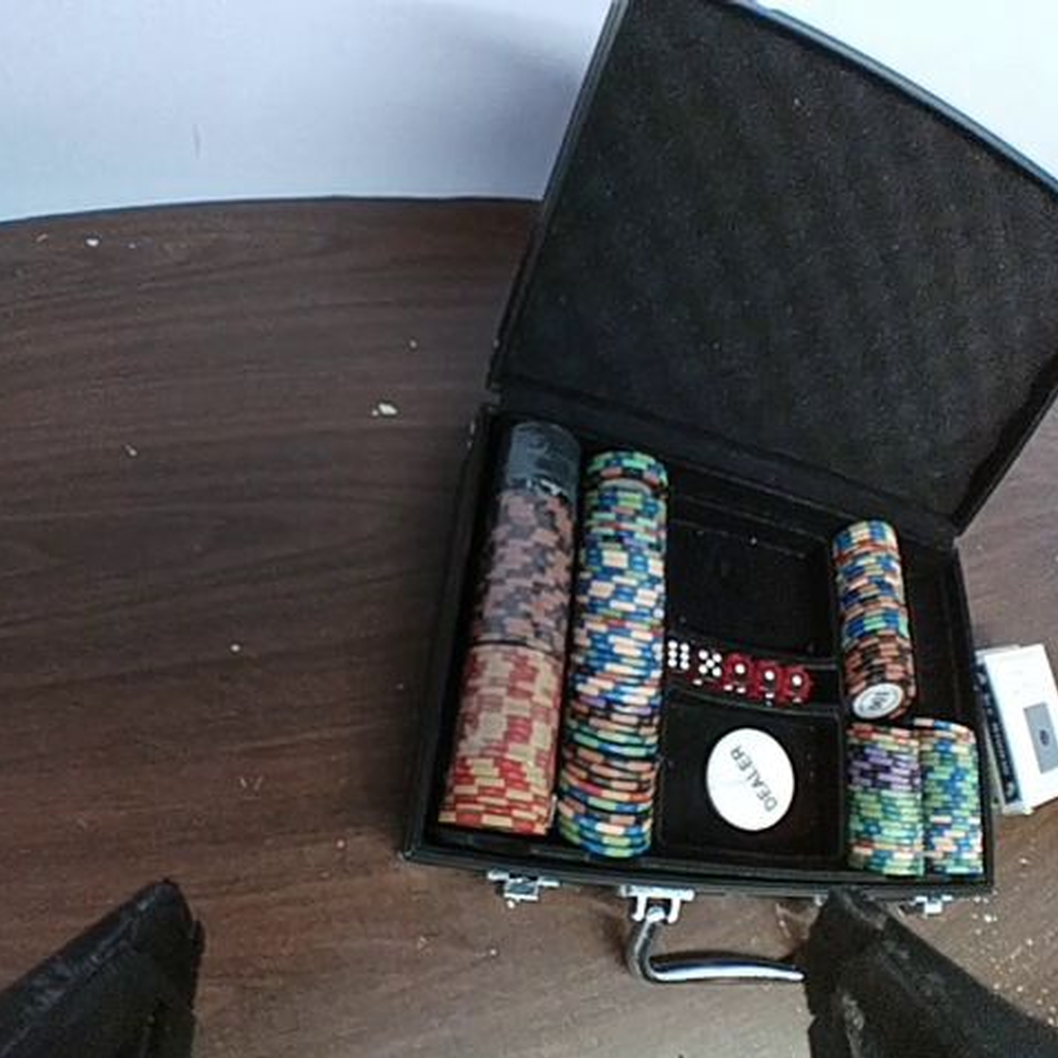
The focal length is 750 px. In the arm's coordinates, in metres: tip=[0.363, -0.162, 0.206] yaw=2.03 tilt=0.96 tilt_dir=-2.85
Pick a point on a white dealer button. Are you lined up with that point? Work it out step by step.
White dealer button: at (749, 778)
Going straight down, the gripper lands at: (374, 934)
Offset right in the image ≈ 0.163 m
Offset up in the image ≈ 0.068 m
Image right, in the arm's axes = (cos(yaw), sin(yaw)) = (cos(2.03), sin(2.03)) = (-0.443, 0.896)
Image up, in the arm's axes = (-sin(yaw), cos(yaw)) = (-0.896, -0.443)
Move = offset right × image right + offset up × image up = 0.163 × (-0.443, 0.896) + 0.068 × (-0.896, -0.443) = (-0.133, 0.116) m
New position = tip + move = (0.363, -0.162) + (-0.133, 0.116) = (0.230, -0.046) m
Length of the move = √((-0.133)² + 0.116²) = 0.176 m
Lined up (within 0.02 m)? 0.176 ≥ 0.02, so no
